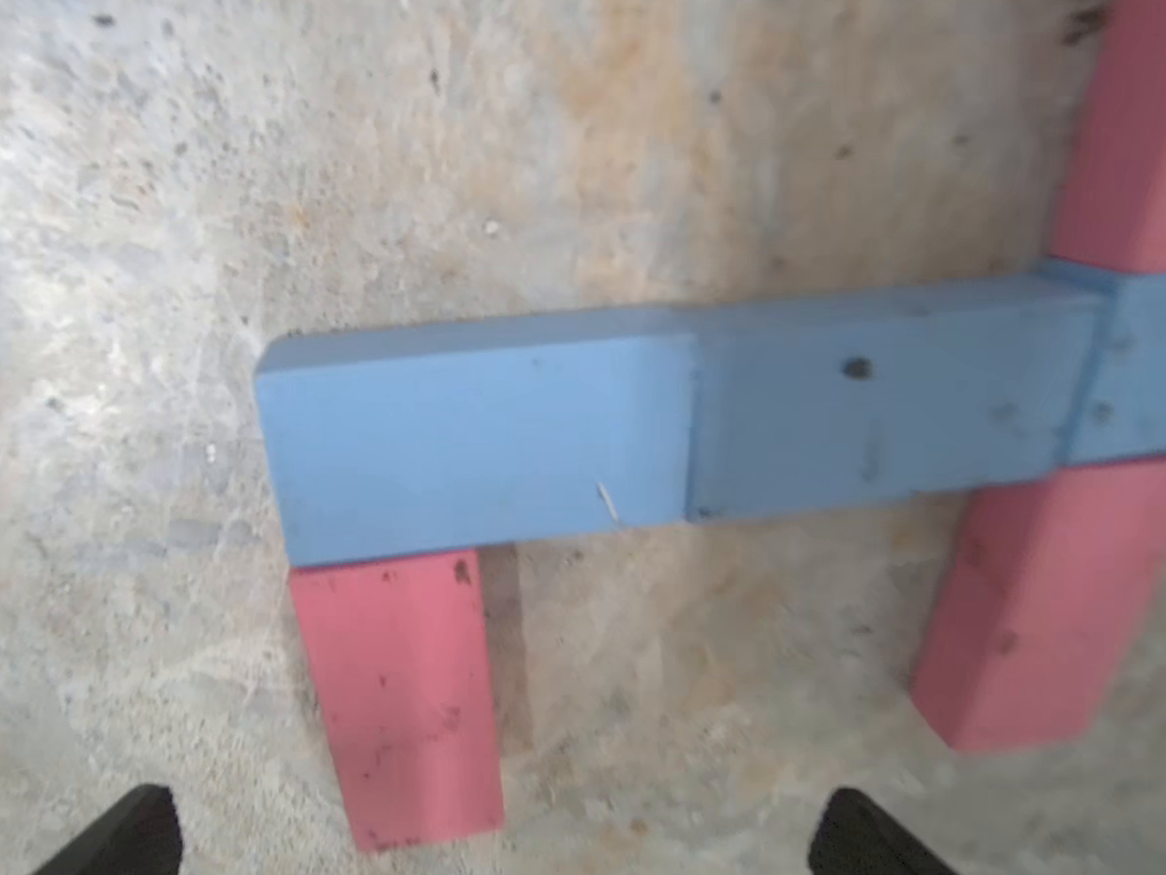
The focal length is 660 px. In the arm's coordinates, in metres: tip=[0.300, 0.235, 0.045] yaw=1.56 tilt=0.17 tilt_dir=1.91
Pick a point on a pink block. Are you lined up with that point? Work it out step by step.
Pink block: pixel (394, 614)
Where the gripper would land: (472, 701)
Offset right in the picture ≈ -0.012 m
Offset up in the picture ≈ 0.019 m
Picture right, in the arm's axes = (cos(yaw), sin(yaw)) = (cos(1.56), sin(1.56)) = (0.011, 1.000)
Picture up, in the arm's axes = (-sin(yaw), cos(yaw)) = (-1.000, 0.011)
Move = offset right · picture right + offset up · picture up = -0.012 · (0.011, 1.000) + 0.019 · (-1.000, 0.011) = (-0.019, -0.012) m
New position = tip + move = (0.300, 0.235) + (-0.019, -0.012) = (0.281, 0.223) m
Distance to move = √((-0.019)² + (-0.012)²) = 0.022 m
Lined up (within 0.02 m)? 0.022 ≥ 0.02, so no
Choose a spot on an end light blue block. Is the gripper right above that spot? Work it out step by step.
End light blue block: pixel (460, 434)
Where the gripper would land: (472, 701)
Offset right in the picture ≈ -0.002 m
Offset up in the picture ≈ 0.047 m
Picture right, in the arm's axes = (cos(yaw), sin(yaw)) = (cos(1.56), sin(1.56)) = (0.011, 1.000)
Picture up, in the arm's axes = (-sin(yaw), cos(yaw)) = (-1.000, 0.011)
Move = offset right · picture right + offset up · picture up = -0.002 · (0.011, 1.000) + 0.047 · (-1.000, 0.011) = (-0.047, -0.001) m
New position = tip + move = (0.300, 0.235) + (-0.047, -0.001) = (0.253, 0.234) m
Distance to move = √((-0.047)² + (-0.001)²) = 0.047 m
Lined up (within 0.02 m)? 0.047 ≥ 0.02, so no
